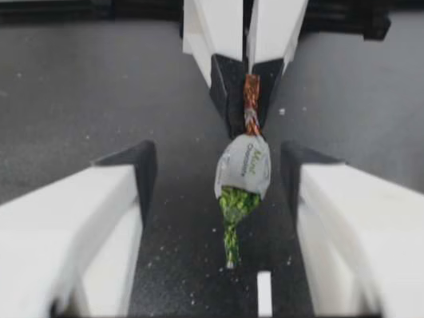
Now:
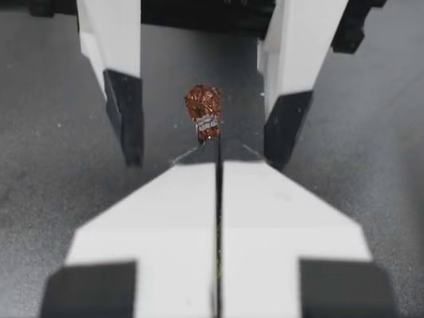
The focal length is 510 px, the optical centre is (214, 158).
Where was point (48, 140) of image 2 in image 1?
[76, 150]
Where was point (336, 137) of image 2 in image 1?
[351, 154]
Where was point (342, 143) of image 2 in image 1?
[357, 159]
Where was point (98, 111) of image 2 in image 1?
[124, 124]
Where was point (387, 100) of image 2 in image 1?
[400, 119]
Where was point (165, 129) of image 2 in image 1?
[188, 143]
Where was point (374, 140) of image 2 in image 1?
[388, 157]
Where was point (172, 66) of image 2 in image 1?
[194, 83]
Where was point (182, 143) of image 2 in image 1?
[204, 156]
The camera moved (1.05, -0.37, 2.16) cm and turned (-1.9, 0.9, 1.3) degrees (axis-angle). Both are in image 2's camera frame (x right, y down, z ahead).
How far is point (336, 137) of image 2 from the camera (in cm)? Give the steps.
Match in image 1: (351, 154)
Lens distortion: small
Without the rotation = (351, 154) rotated by (1.9, -0.9, -1.3) degrees = (342, 134)
Shift in x = 342 - 336 = 6 px, too small to triangulate
Depth by eye ~ 42.6 cm
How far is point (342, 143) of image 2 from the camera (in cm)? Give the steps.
Match in image 1: (357, 159)
Lens distortion: small
Without the rotation = (357, 159) rotated by (1.9, -0.9, -1.3) degrees = (348, 139)
Shift in x = 348 - 342 = 6 px, too small to triangulate
Depth by eye ~ 42.2 cm
